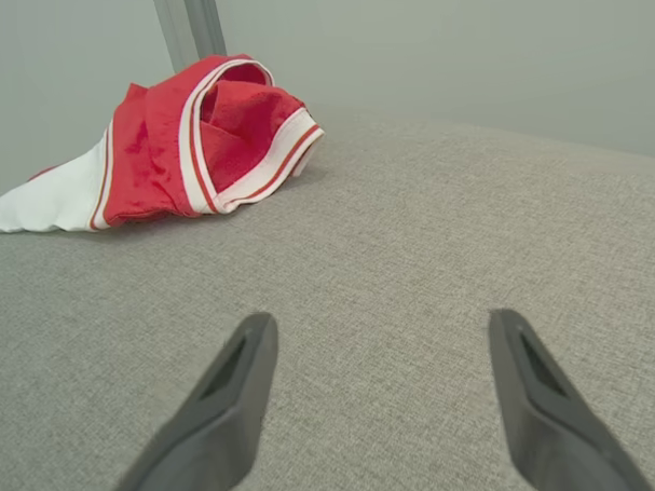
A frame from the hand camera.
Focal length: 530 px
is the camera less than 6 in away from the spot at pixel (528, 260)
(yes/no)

No

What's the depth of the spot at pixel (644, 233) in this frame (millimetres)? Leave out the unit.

283

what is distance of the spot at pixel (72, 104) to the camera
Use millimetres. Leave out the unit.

838

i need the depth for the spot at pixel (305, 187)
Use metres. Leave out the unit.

0.382

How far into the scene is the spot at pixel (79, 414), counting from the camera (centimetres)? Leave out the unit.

24.4

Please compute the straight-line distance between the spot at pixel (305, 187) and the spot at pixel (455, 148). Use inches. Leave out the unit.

5.1

